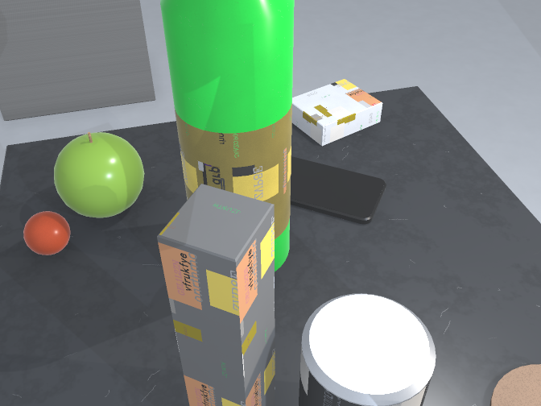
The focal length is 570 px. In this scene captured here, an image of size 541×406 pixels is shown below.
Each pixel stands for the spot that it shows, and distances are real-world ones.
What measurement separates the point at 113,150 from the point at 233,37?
217 mm

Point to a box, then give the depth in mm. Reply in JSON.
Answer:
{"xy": [335, 111], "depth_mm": 649}

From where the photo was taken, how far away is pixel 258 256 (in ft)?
0.890

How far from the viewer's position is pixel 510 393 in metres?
0.409

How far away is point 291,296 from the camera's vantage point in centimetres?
48.3

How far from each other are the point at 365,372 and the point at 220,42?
210mm

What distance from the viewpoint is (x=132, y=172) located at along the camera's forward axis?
1.727 ft

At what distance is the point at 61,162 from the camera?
20.34 inches

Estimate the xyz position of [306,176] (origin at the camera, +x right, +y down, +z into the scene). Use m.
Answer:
(0.037, -0.028, 0.592)

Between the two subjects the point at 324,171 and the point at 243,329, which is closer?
the point at 243,329

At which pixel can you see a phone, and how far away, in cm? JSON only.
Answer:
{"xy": [335, 191], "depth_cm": 57.3}

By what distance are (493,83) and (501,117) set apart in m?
0.218

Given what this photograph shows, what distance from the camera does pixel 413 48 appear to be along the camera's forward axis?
86.70 inches

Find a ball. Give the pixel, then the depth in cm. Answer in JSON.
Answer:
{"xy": [47, 233], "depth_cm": 49.5}

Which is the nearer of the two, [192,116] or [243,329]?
[243,329]

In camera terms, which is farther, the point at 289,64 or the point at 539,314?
the point at 539,314

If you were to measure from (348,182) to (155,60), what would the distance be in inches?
68.07

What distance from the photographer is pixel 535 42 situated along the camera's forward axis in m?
2.231

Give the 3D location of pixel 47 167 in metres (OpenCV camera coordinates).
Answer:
(-0.244, -0.038, 0.620)

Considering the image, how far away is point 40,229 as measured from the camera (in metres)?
0.494
